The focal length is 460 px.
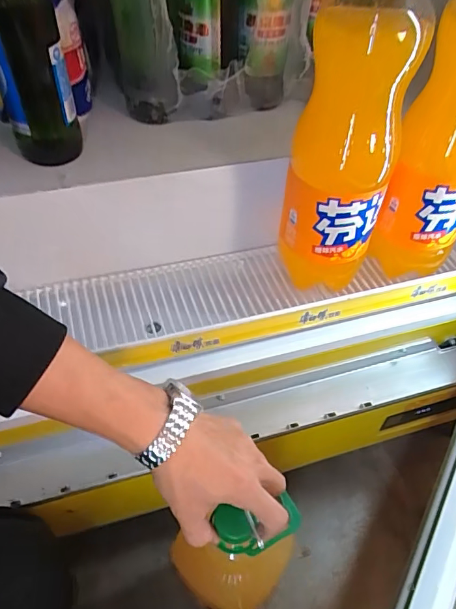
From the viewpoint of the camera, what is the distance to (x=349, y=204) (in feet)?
1.545

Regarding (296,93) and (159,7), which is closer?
(159,7)

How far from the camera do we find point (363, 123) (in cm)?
42.7

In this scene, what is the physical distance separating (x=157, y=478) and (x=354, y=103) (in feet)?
1.176

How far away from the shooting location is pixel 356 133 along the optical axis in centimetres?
43.3

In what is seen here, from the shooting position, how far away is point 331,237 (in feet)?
1.646

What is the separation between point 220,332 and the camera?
0.508 m

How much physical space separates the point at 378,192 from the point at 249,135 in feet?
0.655

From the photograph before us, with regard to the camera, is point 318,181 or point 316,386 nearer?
point 318,181

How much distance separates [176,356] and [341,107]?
0.292 metres

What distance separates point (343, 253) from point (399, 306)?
0.425 ft

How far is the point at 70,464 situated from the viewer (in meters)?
0.515

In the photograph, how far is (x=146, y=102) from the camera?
0.572m

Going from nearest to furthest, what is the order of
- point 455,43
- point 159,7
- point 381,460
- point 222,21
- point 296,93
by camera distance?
point 455,43, point 159,7, point 222,21, point 296,93, point 381,460

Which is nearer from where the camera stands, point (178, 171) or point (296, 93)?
point (178, 171)

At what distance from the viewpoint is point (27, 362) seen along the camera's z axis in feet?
1.072

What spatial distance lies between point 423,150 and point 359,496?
50.5cm

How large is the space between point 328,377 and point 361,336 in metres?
0.073

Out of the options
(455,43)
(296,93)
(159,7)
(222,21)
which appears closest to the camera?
(455,43)

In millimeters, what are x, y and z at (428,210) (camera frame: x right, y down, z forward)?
(219, -99, 512)

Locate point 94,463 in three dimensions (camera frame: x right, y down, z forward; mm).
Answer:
(-156, 187, 520)

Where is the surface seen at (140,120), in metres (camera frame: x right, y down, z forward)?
(-0.106, -0.220, 0.597)

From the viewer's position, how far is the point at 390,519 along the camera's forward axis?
2.168 ft
